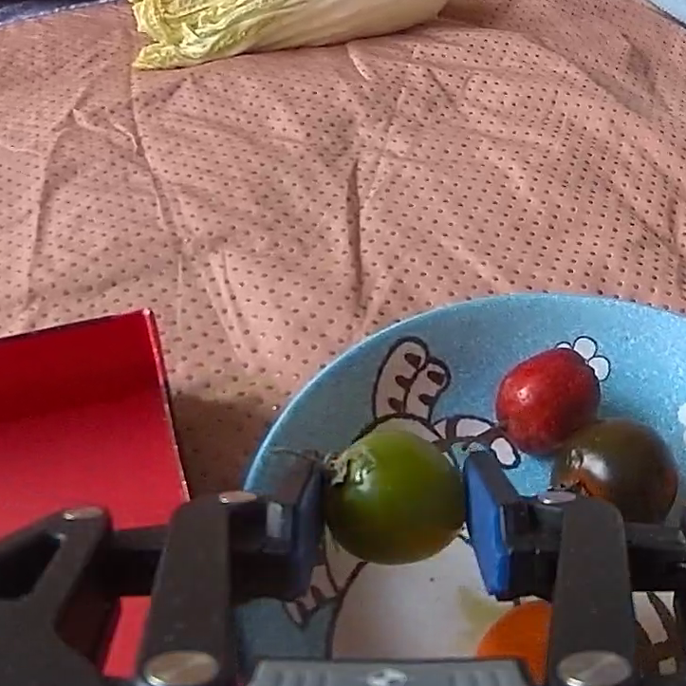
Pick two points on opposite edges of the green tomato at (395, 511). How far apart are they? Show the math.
True span ≈ 2.7 cm
Opposite edges: (395, 427), (395, 564)
Span in pixels = 564 − 427 = 137 px
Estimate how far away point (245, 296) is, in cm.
26.7
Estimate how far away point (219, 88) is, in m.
0.378
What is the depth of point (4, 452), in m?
0.201
